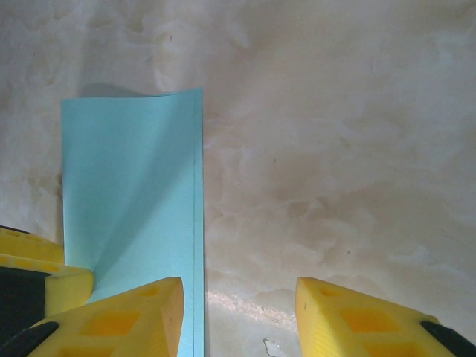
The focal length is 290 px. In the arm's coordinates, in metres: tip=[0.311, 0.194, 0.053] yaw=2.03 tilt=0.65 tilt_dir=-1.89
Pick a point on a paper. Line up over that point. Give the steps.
Paper: pixel (132, 161)
Where the gripper would land: (285, 259)
Offset right in the picture ≈ -0.092 m
Offset up in the picture ≈ 0.047 m
Picture right, in the arm's axes = (cos(yaw), sin(yaw)) = (cos(2.03), sin(2.03)) = (-0.443, 0.896)
Picture up, in the arm's axes = (-sin(yaw), cos(yaw)) = (-0.896, -0.443)
Move = offset right × picture right + offset up × picture up = -0.092 × (-0.443, 0.896) + 0.047 × (-0.896, -0.443) = (-0.001, -0.103) m
New position = tip + move = (0.311, 0.194) + (-0.001, -0.103) = (0.310, 0.091) m
Distance to move = √((-0.001)² + (-0.103)²) = 0.103 m
Already lined up (within 0.02 m)? 0.103 ≥ 0.02, so no
